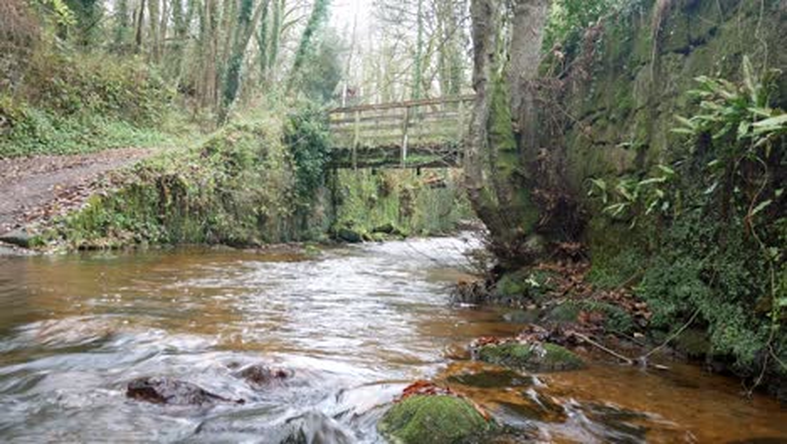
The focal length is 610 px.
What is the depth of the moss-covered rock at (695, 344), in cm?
579.3
